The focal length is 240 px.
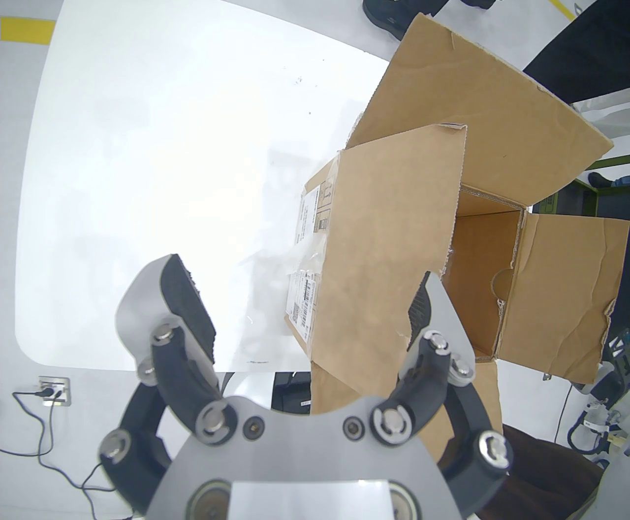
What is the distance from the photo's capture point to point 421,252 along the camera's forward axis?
0.172 m

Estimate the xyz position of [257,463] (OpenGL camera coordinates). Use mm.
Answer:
(-11, -45, -51)

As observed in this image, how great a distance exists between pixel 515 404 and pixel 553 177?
2.106 meters

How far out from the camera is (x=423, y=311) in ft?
0.357

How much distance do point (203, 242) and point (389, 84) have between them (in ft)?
1.033

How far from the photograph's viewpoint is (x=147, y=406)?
2.89 inches

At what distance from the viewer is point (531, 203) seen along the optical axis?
0.318m

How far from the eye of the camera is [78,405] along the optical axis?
0.831 m

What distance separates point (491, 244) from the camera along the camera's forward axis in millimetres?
371

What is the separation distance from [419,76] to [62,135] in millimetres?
454

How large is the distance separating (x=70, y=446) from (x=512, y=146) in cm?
154.6

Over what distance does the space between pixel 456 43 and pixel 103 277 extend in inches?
18.98

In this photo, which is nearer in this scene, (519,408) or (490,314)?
(490,314)

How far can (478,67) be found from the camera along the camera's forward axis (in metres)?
0.173

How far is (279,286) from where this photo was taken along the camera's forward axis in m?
0.408

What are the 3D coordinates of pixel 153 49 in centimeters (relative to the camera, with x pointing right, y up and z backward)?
(-22.7, 31.7, -32.3)

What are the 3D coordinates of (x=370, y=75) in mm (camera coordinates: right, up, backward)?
(118, 344, -416)

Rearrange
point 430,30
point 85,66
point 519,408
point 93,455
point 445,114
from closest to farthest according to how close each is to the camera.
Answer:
point 430,30 < point 445,114 < point 85,66 < point 93,455 < point 519,408

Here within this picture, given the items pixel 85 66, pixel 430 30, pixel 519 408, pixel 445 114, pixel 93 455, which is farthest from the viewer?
pixel 519 408

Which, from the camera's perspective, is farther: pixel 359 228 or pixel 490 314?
pixel 490 314

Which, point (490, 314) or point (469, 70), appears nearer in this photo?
point (469, 70)

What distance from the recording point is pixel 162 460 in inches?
2.54

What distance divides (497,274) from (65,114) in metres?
0.684
